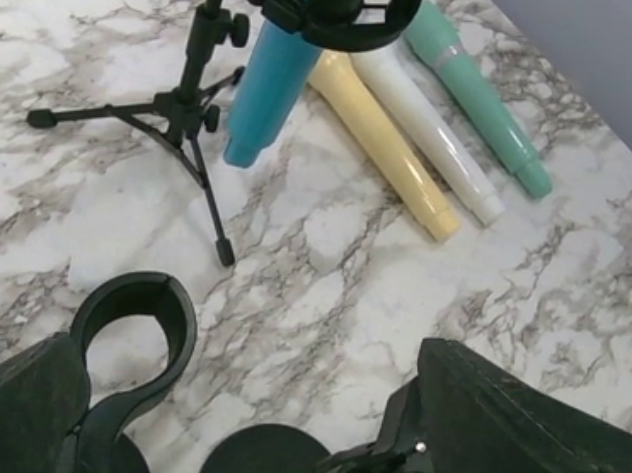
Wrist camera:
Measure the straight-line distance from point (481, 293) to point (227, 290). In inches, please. approx. 9.2 in
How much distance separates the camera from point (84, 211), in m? approx. 0.508 m
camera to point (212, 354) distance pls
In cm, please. approx. 49.0 cm
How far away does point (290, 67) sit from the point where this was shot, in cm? approx. 35.1 cm
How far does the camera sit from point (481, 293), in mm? approx. 604 mm
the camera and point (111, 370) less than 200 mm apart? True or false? false
